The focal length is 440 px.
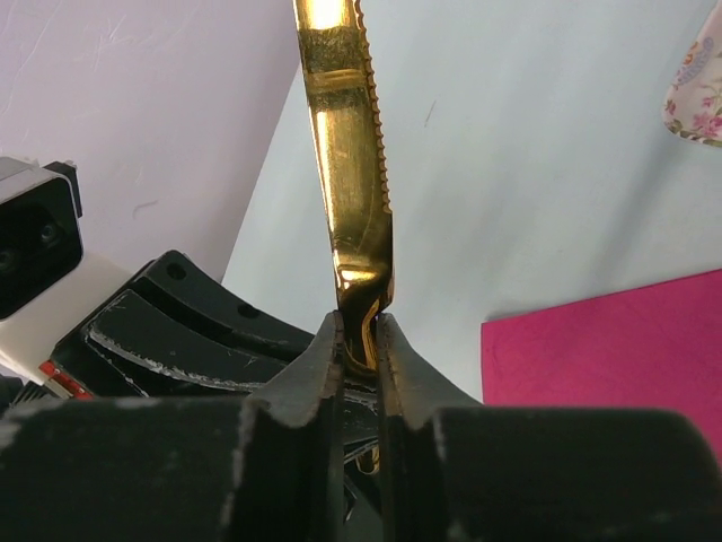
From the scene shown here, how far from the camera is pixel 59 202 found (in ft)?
0.517

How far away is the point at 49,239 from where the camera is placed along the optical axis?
15.8cm

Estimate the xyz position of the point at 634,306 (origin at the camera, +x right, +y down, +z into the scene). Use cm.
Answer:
(17.7, 2.2, 28.9)

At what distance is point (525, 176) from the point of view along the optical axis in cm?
35.2

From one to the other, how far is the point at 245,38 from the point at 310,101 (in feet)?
1.789

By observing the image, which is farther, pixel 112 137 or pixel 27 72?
pixel 112 137

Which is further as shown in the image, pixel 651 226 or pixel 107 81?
pixel 107 81

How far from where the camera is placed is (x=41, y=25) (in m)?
0.440

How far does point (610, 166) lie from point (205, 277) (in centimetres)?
28.2

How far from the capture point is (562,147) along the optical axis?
33.3 centimetres

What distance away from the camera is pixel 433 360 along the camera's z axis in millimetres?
392

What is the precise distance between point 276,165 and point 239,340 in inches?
18.07

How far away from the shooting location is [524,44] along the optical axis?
36.3 centimetres

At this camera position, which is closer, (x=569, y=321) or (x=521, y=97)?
(x=569, y=321)

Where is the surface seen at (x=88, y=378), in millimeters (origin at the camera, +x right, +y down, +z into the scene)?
(-92, 35, 145)

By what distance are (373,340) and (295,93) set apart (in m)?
0.511

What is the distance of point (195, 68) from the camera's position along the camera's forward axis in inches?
21.47

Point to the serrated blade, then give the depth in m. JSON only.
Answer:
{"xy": [351, 180], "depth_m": 0.116}
